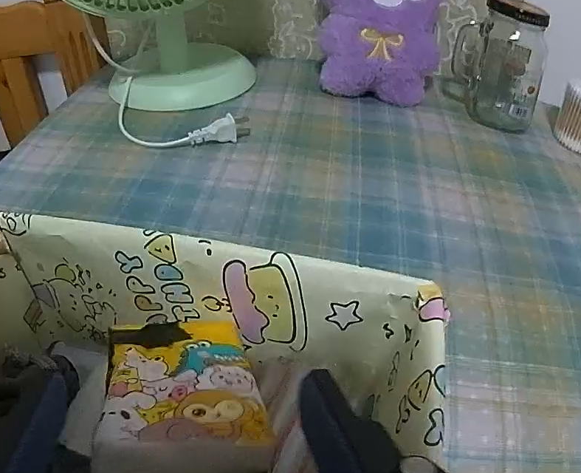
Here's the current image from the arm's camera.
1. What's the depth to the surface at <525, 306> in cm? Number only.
28.3
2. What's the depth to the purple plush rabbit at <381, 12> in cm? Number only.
42.9
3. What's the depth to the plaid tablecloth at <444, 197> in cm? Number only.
36.5
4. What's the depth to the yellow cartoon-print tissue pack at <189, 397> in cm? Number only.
12.9
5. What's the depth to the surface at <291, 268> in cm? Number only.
16.1
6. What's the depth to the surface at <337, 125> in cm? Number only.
44.1
